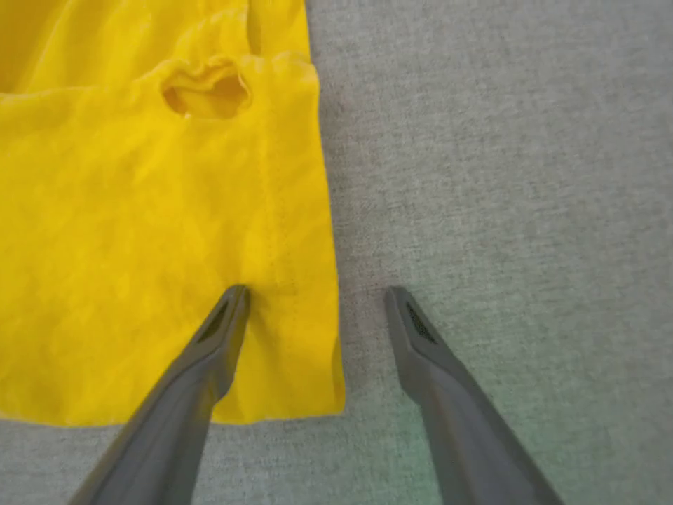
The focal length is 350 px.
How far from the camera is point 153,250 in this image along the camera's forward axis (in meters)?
0.099

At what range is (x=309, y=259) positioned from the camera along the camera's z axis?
94 millimetres

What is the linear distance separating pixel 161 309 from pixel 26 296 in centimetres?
4.1

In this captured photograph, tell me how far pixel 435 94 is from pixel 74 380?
0.450 ft

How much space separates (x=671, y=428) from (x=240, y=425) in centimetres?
12.1

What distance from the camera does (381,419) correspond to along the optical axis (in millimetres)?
99

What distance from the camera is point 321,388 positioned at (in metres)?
0.093

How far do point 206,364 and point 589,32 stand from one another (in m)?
0.149

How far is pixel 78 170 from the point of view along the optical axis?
0.327 feet

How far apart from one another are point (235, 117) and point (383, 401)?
91mm

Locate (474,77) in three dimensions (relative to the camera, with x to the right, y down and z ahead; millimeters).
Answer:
(43, -54, 108)

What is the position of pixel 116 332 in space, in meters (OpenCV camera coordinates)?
(-0.064, 0.023, 0.097)

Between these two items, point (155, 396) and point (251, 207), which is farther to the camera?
point (251, 207)

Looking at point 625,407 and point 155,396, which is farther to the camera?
point 625,407

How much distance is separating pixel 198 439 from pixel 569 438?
97mm

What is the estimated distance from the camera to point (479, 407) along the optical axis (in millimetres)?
68

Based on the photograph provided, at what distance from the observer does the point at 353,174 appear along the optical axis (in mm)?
105

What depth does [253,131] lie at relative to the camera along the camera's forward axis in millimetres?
93

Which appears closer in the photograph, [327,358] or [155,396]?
[155,396]

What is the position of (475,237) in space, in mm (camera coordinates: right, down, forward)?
(40, -4, 102)

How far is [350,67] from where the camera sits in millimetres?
110
